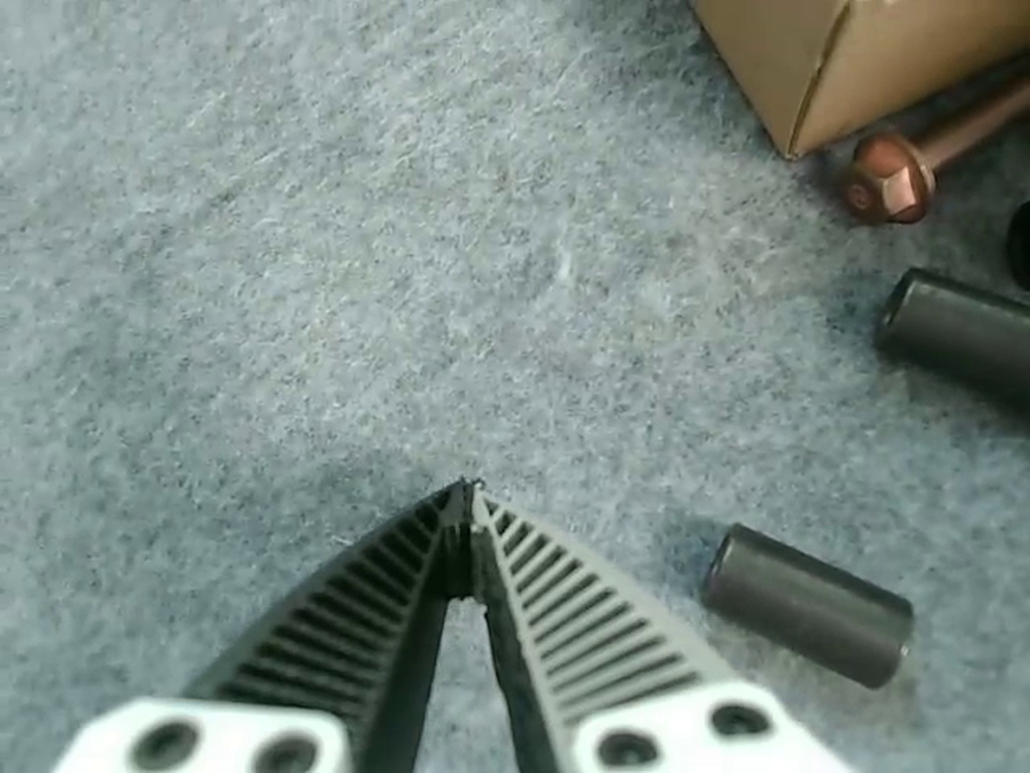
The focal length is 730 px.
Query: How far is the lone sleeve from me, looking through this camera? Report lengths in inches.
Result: Roughly 5.2 inches.
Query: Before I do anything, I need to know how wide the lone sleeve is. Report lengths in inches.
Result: Roughly 0.7 inches.
